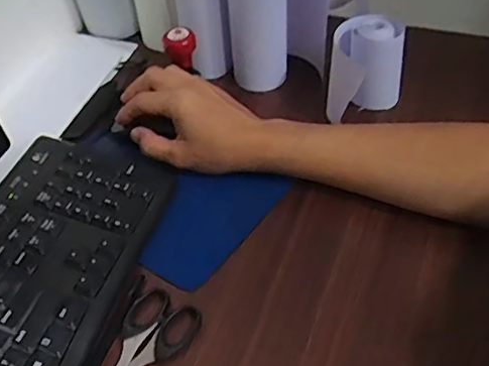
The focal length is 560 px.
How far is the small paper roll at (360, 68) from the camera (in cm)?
56.7
